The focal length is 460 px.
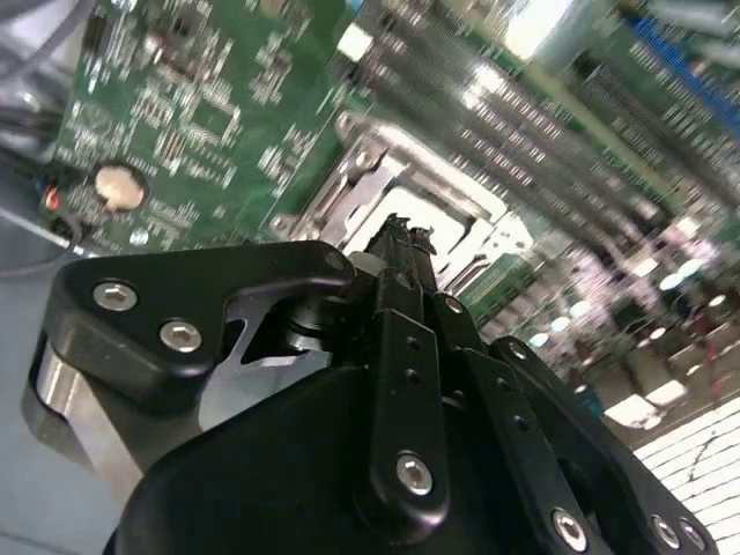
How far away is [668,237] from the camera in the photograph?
18.6 centimetres

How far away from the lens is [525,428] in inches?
3.27

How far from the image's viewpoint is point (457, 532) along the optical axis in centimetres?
6.4

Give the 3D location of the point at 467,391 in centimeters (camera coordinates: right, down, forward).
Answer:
(2.0, 2.3, 9.2)

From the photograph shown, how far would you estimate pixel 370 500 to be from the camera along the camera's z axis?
5.9 centimetres

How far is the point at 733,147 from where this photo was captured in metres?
0.18

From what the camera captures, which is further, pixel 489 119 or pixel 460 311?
pixel 489 119

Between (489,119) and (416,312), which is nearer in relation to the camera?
(416,312)

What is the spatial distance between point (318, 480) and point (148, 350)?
0.03 meters

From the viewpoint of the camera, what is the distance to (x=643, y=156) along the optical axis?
0.592 feet

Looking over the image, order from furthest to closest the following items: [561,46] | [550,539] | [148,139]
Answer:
[148,139] > [561,46] > [550,539]

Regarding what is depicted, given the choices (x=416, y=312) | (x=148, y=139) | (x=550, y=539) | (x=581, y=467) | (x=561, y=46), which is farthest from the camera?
(x=148, y=139)

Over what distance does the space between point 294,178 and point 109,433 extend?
0.475ft

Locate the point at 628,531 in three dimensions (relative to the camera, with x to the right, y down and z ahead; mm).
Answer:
(44, 44, 77)

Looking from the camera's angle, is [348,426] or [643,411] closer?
[348,426]

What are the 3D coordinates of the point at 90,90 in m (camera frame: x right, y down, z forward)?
(-0.108, -0.072, 0.176)

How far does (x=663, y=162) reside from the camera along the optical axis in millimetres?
181

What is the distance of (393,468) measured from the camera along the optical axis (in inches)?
2.44

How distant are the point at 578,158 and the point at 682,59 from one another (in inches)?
1.77

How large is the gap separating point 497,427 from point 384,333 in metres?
0.03

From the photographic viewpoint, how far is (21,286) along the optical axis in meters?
0.19

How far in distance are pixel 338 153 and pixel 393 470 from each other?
0.15 m

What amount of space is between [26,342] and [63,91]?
0.10 meters
